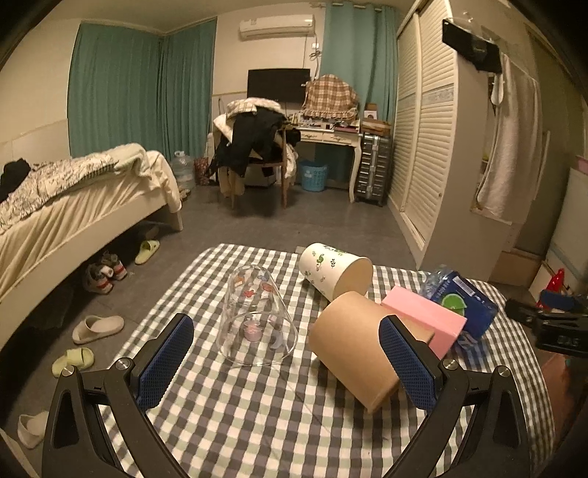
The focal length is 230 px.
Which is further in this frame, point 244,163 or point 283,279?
point 244,163

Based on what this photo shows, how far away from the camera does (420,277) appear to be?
336 mm

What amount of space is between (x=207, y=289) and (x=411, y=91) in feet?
7.266

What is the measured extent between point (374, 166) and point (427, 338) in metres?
2.197

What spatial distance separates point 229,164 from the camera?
62.85 inches

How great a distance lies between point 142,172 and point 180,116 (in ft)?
7.649

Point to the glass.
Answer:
[255, 324]

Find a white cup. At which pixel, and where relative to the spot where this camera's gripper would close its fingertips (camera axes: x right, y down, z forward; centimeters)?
[333, 270], offset (5.4, -1.3, 12.3)

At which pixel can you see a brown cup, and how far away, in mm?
(355, 346), 155 mm

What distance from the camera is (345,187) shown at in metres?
2.480

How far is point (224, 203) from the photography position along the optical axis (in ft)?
6.807

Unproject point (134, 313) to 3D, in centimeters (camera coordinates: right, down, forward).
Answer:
(-70.6, 28.4, 85.5)

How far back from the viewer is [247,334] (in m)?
0.239

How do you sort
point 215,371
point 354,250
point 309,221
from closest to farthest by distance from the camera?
point 215,371, point 354,250, point 309,221

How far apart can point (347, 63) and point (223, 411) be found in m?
2.888

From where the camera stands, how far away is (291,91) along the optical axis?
6.922 feet

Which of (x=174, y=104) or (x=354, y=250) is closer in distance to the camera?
(x=354, y=250)

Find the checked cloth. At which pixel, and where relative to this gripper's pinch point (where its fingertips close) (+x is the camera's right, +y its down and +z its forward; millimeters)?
(257, 423), offset (-24, 112, 21)

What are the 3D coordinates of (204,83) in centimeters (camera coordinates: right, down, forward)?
(-110.3, -227.8, 229.4)

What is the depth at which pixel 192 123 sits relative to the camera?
8.690ft

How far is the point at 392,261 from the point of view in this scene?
133.6 centimetres
